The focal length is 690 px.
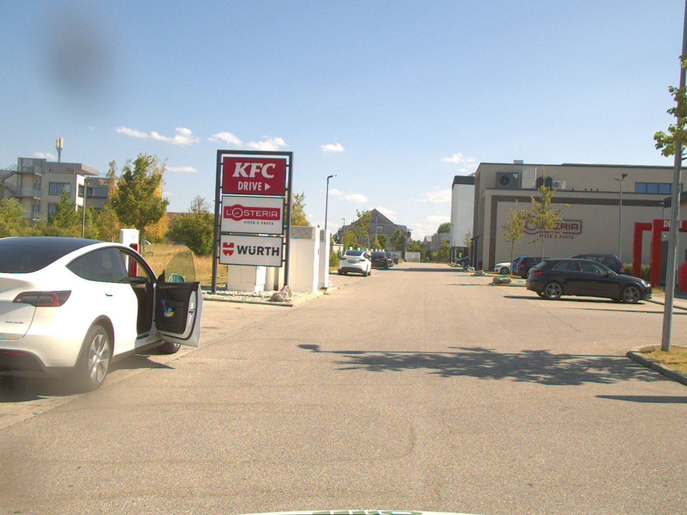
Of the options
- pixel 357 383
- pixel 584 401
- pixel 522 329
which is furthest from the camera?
pixel 522 329

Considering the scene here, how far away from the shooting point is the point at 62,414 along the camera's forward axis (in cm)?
650

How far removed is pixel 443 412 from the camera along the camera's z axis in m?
6.83

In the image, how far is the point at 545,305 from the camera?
20424 mm

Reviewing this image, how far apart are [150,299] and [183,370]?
1.31 meters

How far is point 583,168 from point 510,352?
56.2 metres

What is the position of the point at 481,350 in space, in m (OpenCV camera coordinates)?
(2.23, 1.43, 11.29)

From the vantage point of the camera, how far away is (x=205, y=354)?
34.1ft

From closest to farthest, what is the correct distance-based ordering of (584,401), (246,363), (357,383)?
1. (584,401)
2. (357,383)
3. (246,363)

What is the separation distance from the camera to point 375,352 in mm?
10938

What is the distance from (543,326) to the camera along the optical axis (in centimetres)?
1546

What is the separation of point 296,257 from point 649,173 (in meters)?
48.3

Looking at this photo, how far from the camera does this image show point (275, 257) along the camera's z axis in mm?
21404

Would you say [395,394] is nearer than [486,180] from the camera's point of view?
Yes

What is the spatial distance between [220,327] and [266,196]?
7985mm

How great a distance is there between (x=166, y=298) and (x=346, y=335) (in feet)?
14.6

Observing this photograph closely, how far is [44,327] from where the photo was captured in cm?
692

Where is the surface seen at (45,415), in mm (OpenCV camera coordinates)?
(-2809, 1418, 6486)

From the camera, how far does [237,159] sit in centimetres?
2152

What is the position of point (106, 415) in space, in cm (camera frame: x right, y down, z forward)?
(-223, 142, 650)

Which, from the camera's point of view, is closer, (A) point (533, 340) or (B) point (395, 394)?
(B) point (395, 394)

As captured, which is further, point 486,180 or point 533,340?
point 486,180

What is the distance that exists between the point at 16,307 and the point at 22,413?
102 centimetres
